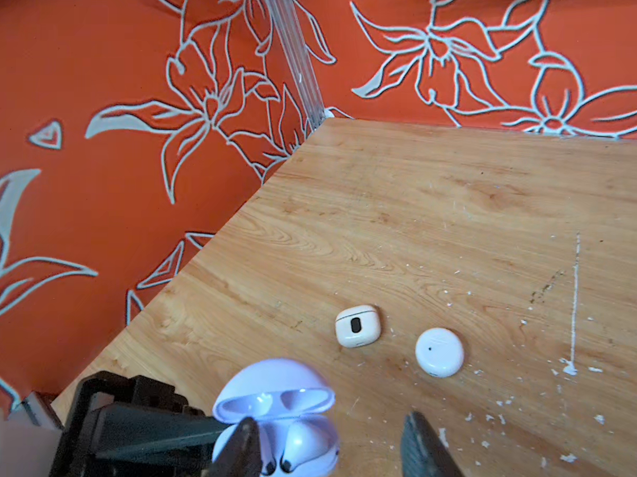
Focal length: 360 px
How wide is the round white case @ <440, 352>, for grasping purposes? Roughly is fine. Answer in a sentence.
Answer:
For the round white case @ <440, 352>, the width is 5 centimeters.
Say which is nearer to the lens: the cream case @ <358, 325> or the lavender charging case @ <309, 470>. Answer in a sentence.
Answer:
In this photo, of the cream case @ <358, 325> and the lavender charging case @ <309, 470>, the one closer to the camera is the lavender charging case.
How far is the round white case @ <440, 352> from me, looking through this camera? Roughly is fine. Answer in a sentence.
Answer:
From the look of it, the round white case @ <440, 352> is 37 centimeters from the camera.
